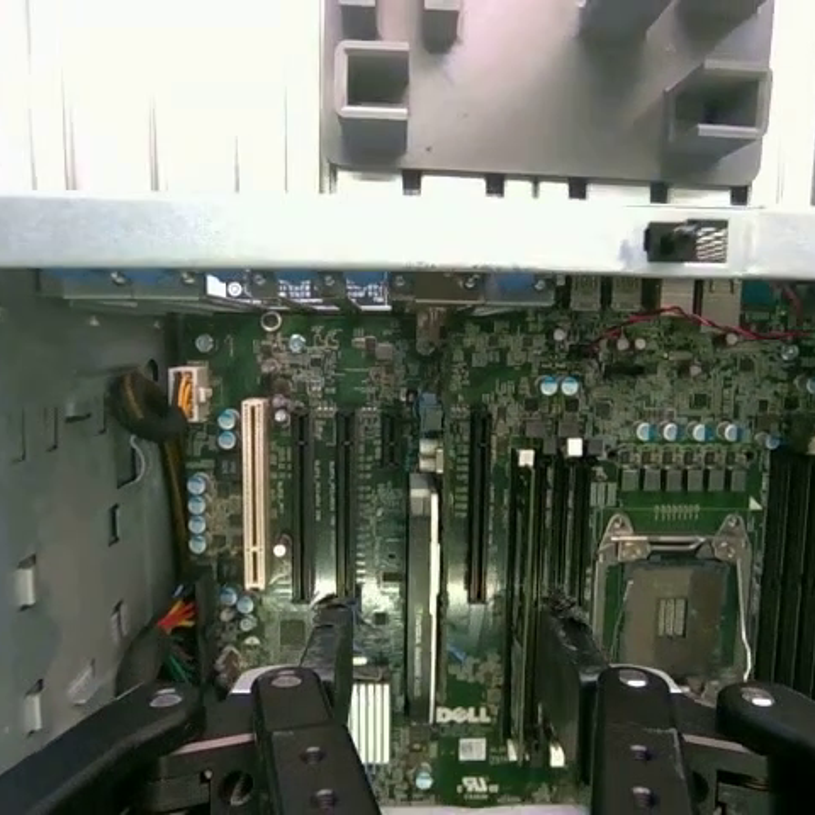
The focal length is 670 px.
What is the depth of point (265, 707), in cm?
9.3
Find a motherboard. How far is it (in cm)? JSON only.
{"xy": [425, 501], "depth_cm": 24.8}
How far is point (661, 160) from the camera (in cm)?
31.6
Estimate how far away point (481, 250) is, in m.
0.155
